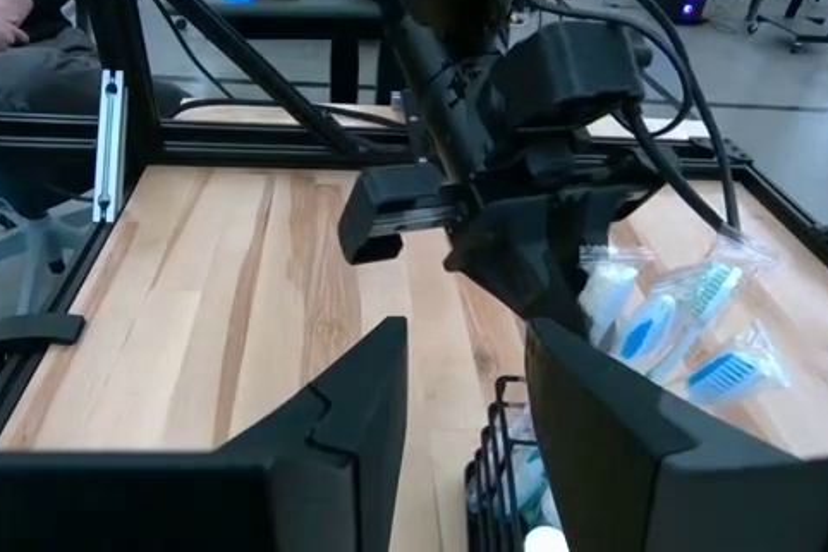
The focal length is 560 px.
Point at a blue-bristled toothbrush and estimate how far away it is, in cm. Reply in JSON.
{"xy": [729, 377], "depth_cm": 22.3}
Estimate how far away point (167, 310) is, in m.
0.450
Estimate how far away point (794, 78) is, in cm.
382.4
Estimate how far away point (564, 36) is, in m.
0.225
